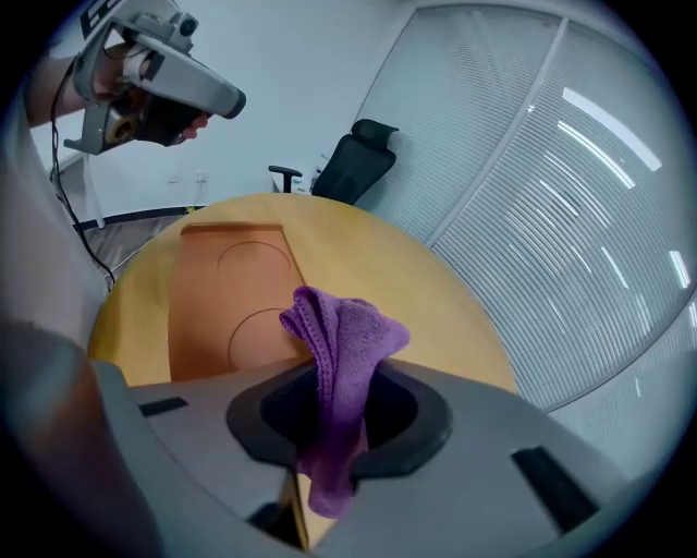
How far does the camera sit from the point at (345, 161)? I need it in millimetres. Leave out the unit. 1030
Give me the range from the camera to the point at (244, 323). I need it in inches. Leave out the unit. 6
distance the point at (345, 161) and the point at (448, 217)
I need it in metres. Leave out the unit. 0.79
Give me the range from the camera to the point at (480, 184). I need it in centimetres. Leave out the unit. 59
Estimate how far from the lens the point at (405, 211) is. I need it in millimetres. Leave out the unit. 966
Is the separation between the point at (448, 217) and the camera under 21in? Nope
